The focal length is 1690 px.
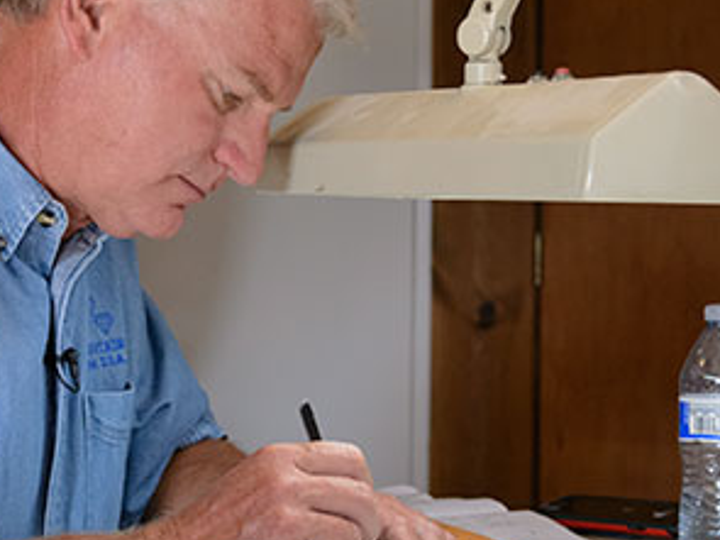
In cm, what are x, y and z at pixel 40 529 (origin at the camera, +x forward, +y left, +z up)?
(145, 28, -22)

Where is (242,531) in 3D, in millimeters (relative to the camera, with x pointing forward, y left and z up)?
(1267, 88, -196)

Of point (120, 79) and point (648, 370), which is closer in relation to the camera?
point (120, 79)

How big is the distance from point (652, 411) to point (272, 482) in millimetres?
1758

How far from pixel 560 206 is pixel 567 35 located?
0.98ft

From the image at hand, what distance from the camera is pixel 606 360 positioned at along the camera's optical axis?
2979mm

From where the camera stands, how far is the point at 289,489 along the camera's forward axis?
1286 millimetres

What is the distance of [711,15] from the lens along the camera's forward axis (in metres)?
2.89

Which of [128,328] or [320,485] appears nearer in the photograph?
[320,485]

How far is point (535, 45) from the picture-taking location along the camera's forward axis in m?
2.99

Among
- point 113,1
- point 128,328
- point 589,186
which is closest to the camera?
point 589,186

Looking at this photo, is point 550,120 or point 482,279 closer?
point 550,120

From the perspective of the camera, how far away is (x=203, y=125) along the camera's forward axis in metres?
1.39

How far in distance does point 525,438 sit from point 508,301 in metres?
0.25

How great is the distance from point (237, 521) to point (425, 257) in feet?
5.71

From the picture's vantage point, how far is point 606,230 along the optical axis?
2971 millimetres

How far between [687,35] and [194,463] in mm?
1500

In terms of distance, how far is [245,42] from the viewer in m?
1.37

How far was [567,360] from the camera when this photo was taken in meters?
3.01

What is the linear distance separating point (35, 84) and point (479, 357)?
1680 mm

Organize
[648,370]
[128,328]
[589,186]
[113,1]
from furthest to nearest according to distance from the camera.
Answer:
1. [648,370]
2. [128,328]
3. [113,1]
4. [589,186]

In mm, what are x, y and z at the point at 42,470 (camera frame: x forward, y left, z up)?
(1440, 273, -172)

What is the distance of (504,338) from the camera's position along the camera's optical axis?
118 inches
